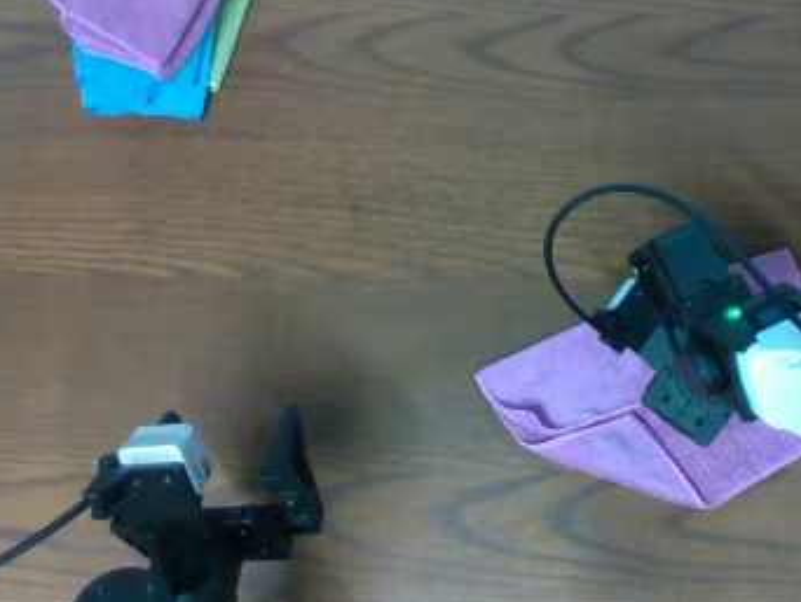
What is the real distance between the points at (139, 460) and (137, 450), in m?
0.007
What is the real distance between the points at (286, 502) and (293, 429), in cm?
5.8
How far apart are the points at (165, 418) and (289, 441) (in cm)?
10.7
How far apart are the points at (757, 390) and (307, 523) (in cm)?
31.5
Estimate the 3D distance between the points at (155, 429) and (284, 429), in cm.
9.8
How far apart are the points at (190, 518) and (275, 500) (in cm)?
5.3
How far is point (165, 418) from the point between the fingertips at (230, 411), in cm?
4.6
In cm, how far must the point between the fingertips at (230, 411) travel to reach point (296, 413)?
5.0
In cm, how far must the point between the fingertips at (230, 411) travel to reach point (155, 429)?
5.2
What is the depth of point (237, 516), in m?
0.675
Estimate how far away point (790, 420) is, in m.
0.613
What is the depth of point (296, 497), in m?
0.698
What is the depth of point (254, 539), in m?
0.698
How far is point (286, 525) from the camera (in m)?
0.728
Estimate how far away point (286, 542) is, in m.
0.718
